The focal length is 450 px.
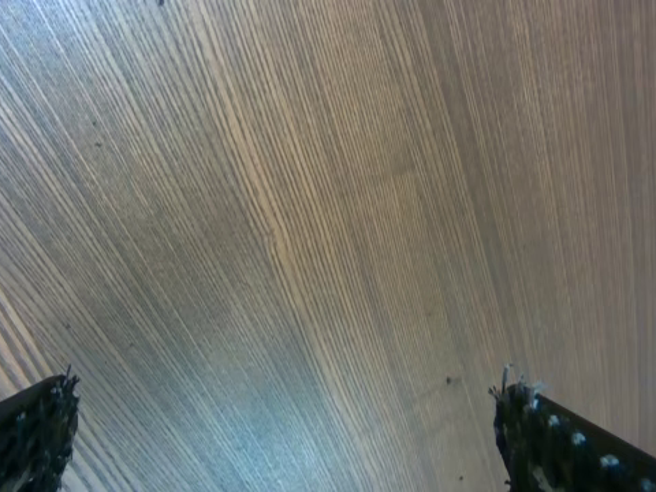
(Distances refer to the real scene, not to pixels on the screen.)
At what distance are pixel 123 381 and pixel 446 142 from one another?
0.749 feet

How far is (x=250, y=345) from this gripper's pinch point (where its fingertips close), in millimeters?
162

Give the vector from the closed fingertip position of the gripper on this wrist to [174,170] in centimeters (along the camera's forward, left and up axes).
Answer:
(11.3, 6.5, 7.1)

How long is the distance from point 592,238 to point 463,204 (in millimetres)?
136

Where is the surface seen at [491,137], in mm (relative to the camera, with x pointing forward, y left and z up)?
(288, -102, 68)

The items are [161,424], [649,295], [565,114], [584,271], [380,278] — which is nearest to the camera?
[161,424]

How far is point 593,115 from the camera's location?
1.059 ft

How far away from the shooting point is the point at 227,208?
22.5 cm

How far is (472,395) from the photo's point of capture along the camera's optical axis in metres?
0.347

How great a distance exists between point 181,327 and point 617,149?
332 mm

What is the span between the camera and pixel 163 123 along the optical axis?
0.201 meters

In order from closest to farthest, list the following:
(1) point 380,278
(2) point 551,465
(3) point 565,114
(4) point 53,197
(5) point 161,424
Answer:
(2) point 551,465 < (4) point 53,197 < (5) point 161,424 < (1) point 380,278 < (3) point 565,114

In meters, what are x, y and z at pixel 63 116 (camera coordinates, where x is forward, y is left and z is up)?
(0.182, 0.114, 0.056)

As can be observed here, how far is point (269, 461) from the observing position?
0.279 meters

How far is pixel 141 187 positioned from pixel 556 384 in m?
0.369

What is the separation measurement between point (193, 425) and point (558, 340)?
29.4 centimetres

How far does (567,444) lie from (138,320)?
0.648 feet

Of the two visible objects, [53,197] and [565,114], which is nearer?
[53,197]

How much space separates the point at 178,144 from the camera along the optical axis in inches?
8.11

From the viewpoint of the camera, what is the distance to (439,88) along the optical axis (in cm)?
26.2

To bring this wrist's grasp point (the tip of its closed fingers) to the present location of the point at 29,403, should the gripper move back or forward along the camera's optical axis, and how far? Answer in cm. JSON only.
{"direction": "back", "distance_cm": 2.0}

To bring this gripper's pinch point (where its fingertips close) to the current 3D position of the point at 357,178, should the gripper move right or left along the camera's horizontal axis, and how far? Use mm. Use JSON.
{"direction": "right", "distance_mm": 25}

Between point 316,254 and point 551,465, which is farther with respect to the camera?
point 316,254

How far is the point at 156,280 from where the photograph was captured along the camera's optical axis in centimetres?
21.8

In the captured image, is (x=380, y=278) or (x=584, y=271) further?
(x=584, y=271)

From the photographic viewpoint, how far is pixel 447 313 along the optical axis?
31.2 centimetres

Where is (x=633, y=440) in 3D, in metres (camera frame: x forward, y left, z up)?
(0.474, -0.311, -0.199)
